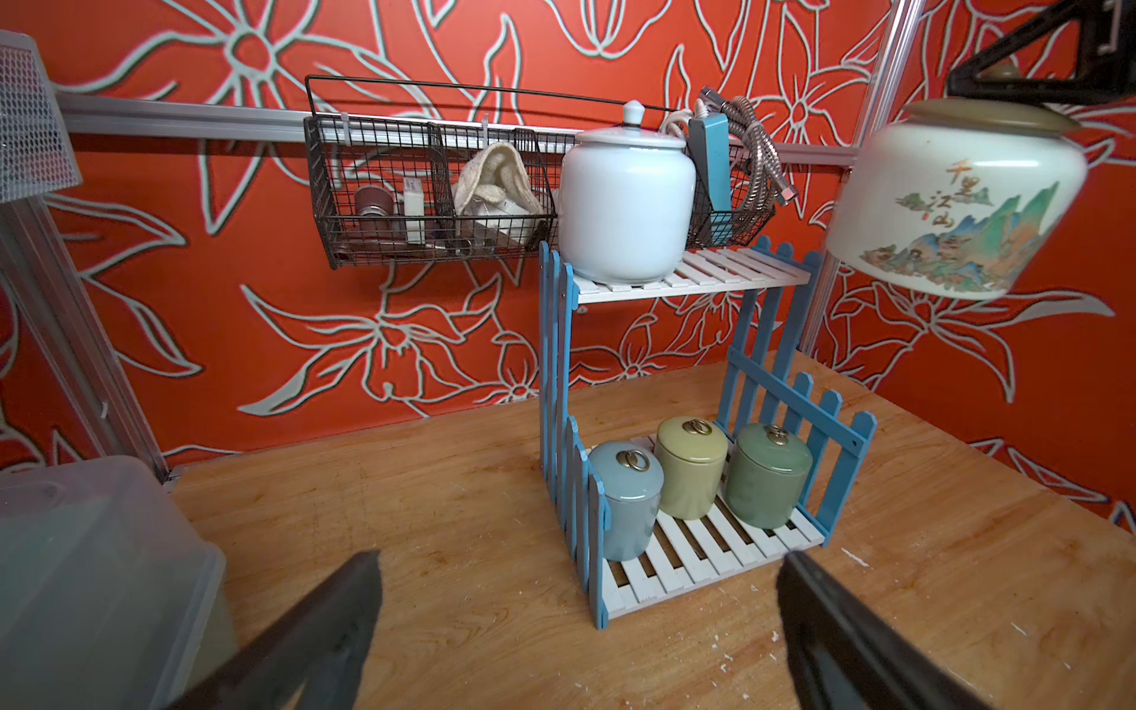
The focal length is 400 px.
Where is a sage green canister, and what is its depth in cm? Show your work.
Pixel: (771, 462)
Edge pixels: (756, 527), (779, 427)
Size in pixels = sqrt((779 - 756)^2 + (527 - 427)^2) = 103 px
Real size ≈ 11.2 cm
Distance from the camera = focal length * real size / size in pixels = 400 * 11.2 / 103 = 43.5 cm
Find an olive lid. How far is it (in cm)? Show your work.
Pixel: (692, 437)
Edge pixels: (687, 460), (698, 417)
Size in pixels = sqrt((698 - 687)^2 + (460 - 417)^2) = 44 px
Real size ≈ 4.9 cm
Distance from the camera = focal length * real size / size in pixels = 400 * 4.9 / 44 = 44.5 cm
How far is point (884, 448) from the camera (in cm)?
61.6
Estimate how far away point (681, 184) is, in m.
0.330
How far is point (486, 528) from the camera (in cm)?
45.8
